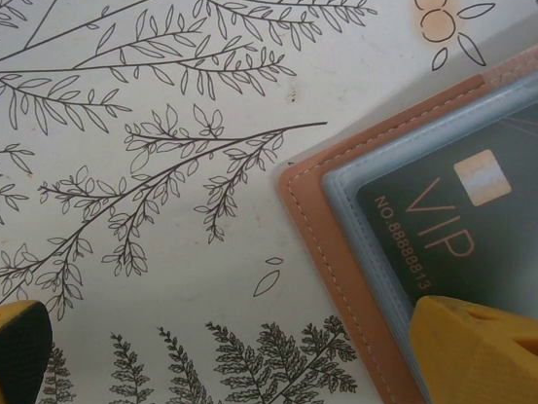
am I lined up on the dark green VIP credit card at pixel (x=452, y=216) to within 30 millimeters
Reply YES or NO.

NO

How far must the end effector move forward until its tips are level with the dark green VIP credit card at pixel (x=452, y=216)?

11 millimeters

